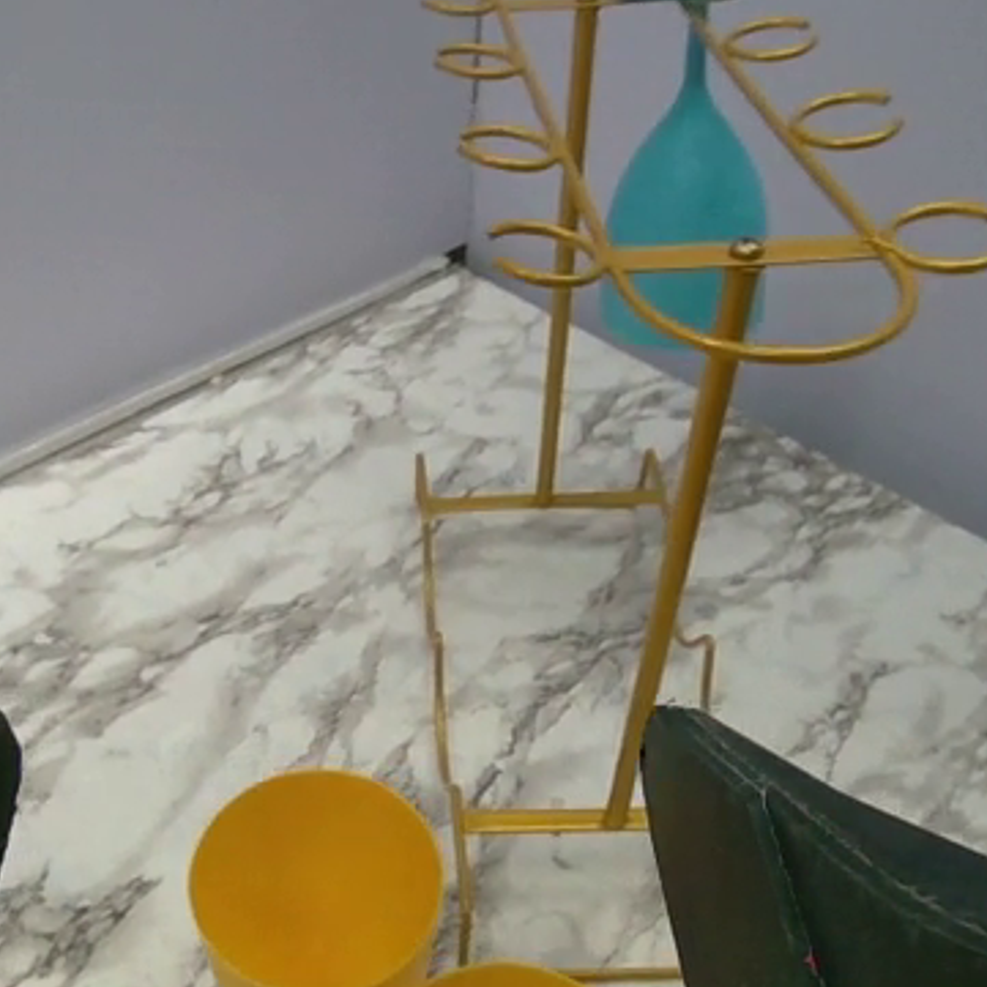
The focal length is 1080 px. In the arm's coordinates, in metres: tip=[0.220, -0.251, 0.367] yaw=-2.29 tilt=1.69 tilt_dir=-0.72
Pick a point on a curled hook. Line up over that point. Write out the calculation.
Curled hook: pixel (829, 146)
Where the gripper would land: below the image
Offset right in the image ≈ 0.158 m
Offset up in the image ≈ 0.258 m
Image right, in the arm's axes = (cos(yaw), sin(yaw)) = (cos(-2.29), sin(-2.29)) = (-0.659, -0.752)
Image up, in the arm's axes = (-sin(yaw), cos(yaw)) = (0.752, -0.659)
Move = offset right × image right + offset up × image up = 0.158 × (-0.659, -0.752) + 0.258 × (0.752, -0.659) = (0.090, -0.289) m
Target = tip + move = (0.220, -0.251) + (0.090, -0.289) = (0.310, -0.540) m
Length of the move = √(0.090² + (-0.289)²) = 0.303 m
Already lined up (within 0.02 m)? 0.303 ≥ 0.02, so no
